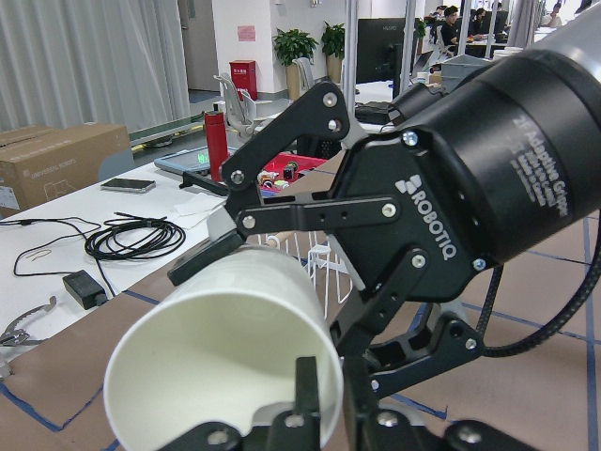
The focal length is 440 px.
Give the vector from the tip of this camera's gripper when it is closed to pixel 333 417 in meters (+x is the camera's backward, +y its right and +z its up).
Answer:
(0.015, -0.002, -0.006)

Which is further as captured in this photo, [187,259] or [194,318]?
[194,318]

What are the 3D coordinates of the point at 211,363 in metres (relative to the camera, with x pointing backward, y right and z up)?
(-0.203, -0.042, -0.063)

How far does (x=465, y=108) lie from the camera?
169 mm

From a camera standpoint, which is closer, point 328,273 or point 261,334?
point 261,334

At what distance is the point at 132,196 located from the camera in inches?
52.93

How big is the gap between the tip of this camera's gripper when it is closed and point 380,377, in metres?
0.04

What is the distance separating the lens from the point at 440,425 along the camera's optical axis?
1.704ft

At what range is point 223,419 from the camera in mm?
184

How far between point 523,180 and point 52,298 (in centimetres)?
91.9

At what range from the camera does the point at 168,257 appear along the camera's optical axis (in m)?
1.01

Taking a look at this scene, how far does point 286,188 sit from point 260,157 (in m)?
1.01

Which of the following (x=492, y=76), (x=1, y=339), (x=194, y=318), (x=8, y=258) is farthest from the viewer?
(x=8, y=258)

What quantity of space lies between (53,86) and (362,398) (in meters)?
4.01

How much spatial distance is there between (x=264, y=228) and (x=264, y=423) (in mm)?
80

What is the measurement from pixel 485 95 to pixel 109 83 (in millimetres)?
4234

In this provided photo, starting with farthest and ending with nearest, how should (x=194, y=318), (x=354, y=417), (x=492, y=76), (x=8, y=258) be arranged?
(x=8, y=258) → (x=194, y=318) → (x=492, y=76) → (x=354, y=417)

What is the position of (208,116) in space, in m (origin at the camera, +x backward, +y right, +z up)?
(-1.353, -0.295, 0.343)

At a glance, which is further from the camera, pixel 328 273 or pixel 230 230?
pixel 328 273

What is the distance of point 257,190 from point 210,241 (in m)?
0.03

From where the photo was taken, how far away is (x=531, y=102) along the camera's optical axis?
15.9 cm

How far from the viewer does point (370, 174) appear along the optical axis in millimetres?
177

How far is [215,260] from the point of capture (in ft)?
0.60

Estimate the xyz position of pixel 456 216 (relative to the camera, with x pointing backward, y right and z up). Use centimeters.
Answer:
(-18.1, 6.4, 0.4)

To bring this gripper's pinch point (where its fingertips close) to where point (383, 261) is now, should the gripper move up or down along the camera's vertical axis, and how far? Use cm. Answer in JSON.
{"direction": "up", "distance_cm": 4.3}

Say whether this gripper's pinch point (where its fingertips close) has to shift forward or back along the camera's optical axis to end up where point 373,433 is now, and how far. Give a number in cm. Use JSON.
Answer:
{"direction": "back", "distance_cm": 5.2}

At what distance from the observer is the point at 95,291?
0.85m
